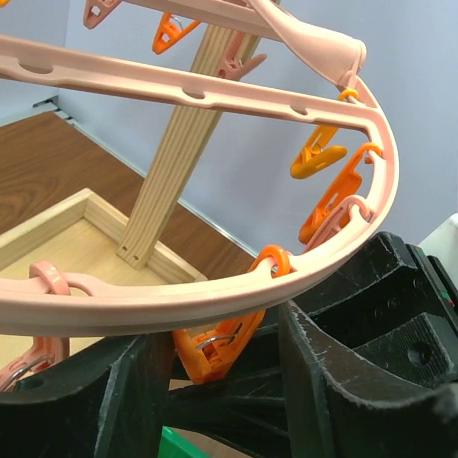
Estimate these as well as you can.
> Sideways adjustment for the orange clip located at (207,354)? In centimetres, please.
0.8 cm to the left
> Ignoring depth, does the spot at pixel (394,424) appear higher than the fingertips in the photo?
no
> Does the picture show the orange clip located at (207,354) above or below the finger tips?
below
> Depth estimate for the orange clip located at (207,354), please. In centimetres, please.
15.8 cm
